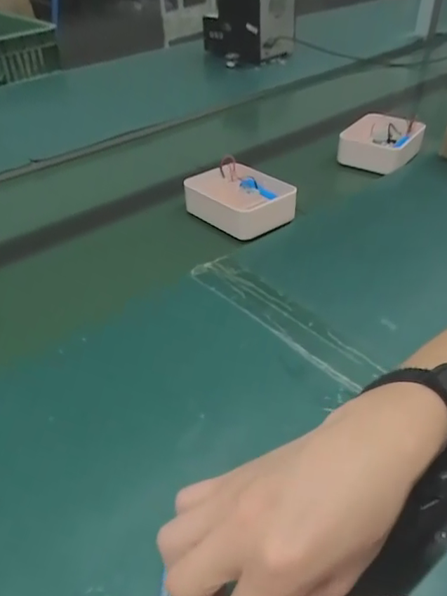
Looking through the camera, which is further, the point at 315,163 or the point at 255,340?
the point at 315,163

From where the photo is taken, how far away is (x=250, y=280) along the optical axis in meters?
0.60

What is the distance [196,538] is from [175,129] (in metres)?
0.89

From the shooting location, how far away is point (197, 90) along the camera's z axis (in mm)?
1309

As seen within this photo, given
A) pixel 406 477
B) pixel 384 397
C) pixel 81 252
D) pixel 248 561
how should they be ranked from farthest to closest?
pixel 81 252 → pixel 384 397 → pixel 406 477 → pixel 248 561

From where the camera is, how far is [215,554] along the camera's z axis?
0.836 feet

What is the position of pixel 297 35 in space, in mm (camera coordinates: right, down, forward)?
(165, -575, 1272)

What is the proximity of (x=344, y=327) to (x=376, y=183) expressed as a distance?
1.115 feet

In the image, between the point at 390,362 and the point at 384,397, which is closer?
the point at 384,397

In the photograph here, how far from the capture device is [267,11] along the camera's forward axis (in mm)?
1211

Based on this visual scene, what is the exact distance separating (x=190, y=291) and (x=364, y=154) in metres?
0.40

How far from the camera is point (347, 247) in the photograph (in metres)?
0.71

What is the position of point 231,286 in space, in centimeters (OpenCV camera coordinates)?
(0.8, -1.1, 59.1)

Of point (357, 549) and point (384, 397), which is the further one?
point (384, 397)

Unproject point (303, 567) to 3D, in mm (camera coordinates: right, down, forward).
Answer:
(37, 124, 240)

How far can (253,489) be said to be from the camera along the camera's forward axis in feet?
0.87

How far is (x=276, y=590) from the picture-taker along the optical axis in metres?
0.24

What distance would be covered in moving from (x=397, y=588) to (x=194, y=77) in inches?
46.34

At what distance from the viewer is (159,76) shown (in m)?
1.28

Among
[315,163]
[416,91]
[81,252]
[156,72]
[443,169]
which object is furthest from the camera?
[156,72]

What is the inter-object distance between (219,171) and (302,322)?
0.30 meters

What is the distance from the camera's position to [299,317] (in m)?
0.55

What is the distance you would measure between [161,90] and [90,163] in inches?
18.33
